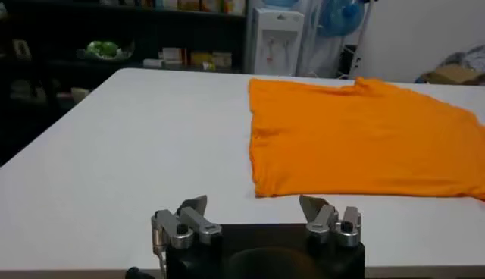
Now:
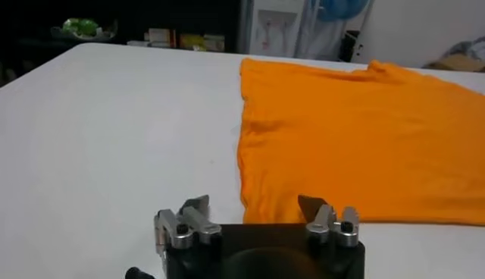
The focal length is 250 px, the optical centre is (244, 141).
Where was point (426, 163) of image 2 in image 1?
[388, 157]
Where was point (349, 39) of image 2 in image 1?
[347, 53]
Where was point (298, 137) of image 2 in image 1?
[293, 140]
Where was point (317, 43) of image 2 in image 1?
[317, 57]
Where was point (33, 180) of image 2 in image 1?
[115, 168]
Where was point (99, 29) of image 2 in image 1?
[119, 50]
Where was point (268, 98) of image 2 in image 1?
[271, 111]
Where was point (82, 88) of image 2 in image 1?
[130, 106]
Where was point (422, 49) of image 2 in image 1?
[418, 60]
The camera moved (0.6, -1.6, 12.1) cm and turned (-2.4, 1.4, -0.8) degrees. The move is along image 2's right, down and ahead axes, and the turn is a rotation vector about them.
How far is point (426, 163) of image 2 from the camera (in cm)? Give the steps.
Match in image 1: (388, 157)
Lens distortion: small
Without the rotation = (388, 157) rotated by (2.4, -1.4, 0.8) degrees = (380, 148)
Parallax in x = 380 - 426 = -46 px
Pixels from centre = 380 - 244 = 136 px
Depth = (focal length * move right - pixels from centre * move ahead) / parallax = (250 * 0.6 - 136 * 12.1) / (-46) = (150 - 1645.6) / (-46) = -1495.6 / (-46) = 32.5 cm
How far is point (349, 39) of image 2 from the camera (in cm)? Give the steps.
Match in image 1: (347, 53)
Lens distortion: small
Without the rotation = (347, 53) rotated by (2.4, -1.4, 0.8) degrees = (343, 43)
Parallax in x = 343 - 349 = -6 px, too small to triangulate
Depth by eye ~ 179.6 cm
